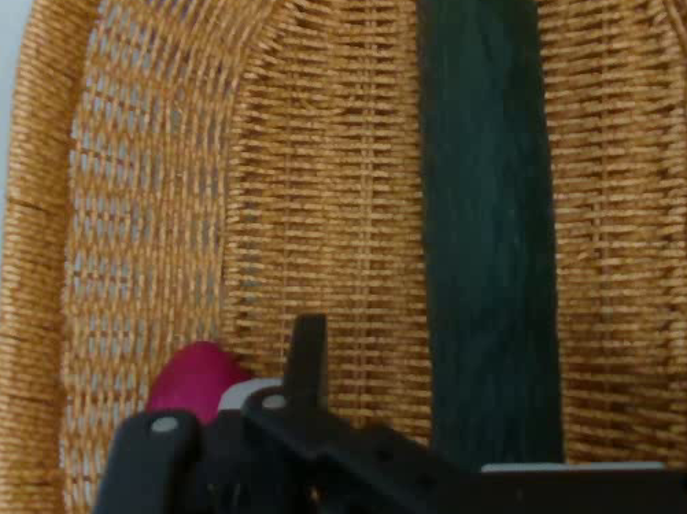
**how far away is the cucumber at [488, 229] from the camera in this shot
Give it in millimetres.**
222 mm

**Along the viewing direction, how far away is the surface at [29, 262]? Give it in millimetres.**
292 mm

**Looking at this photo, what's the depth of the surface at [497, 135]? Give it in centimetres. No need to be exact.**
23 cm

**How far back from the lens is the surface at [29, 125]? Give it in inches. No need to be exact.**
12 in

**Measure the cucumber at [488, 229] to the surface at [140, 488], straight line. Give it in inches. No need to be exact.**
5 in

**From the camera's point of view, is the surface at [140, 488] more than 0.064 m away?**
yes

